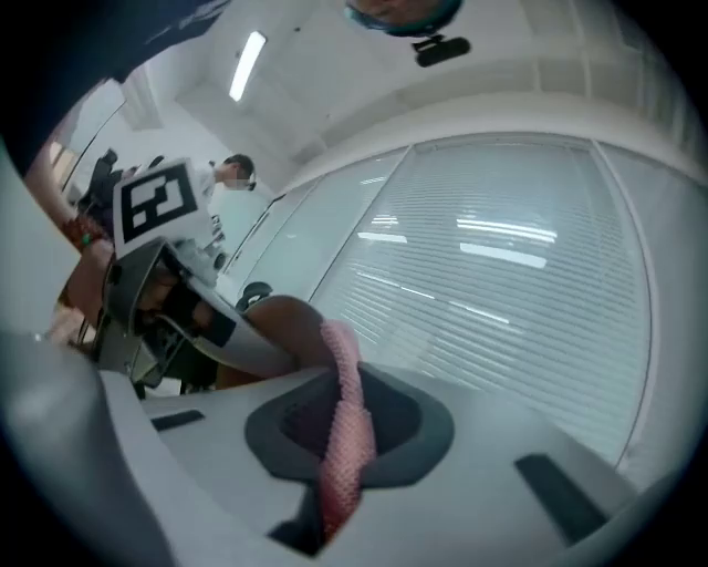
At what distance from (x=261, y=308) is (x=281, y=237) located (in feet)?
4.704

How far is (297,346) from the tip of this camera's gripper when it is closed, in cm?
4.1

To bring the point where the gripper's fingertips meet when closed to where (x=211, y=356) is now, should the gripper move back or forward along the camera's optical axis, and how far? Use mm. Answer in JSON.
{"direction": "back", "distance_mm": 29}

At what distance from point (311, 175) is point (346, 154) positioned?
2.146ft

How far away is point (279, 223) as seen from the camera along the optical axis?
169.2 cm

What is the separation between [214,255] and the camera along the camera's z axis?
0.393 feet

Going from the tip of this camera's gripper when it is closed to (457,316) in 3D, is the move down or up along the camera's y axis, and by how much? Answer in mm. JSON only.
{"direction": "down", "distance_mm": 31}

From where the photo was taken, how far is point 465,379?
294 millimetres

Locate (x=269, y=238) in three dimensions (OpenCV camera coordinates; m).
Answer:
(-0.893, -0.453, 1.613)

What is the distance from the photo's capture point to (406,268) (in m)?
0.518

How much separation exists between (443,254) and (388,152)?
106.2 centimetres

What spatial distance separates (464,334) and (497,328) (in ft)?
0.256

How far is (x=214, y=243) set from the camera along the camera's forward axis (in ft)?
0.394

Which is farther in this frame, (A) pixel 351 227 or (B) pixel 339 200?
(B) pixel 339 200

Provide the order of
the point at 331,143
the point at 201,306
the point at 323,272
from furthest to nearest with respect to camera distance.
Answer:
the point at 331,143 → the point at 323,272 → the point at 201,306

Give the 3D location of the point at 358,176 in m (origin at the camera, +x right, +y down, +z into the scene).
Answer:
(0.032, -0.767, 1.100)

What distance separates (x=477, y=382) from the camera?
0.905 feet

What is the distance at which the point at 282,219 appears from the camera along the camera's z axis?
5.518 ft

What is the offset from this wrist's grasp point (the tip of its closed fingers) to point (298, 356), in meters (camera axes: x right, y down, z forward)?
(-0.036, 0.004, 0.012)

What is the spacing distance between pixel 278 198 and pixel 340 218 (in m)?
2.834

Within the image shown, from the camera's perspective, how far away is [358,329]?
0.515 metres

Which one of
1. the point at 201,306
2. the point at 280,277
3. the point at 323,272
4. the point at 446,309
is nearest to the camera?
the point at 201,306

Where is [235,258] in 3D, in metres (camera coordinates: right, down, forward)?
(-2.403, -0.468, 2.930)

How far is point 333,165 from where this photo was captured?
163.5 centimetres

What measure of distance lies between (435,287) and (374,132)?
6.901 ft

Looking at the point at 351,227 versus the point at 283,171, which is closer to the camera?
the point at 351,227

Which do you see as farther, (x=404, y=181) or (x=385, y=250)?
(x=404, y=181)
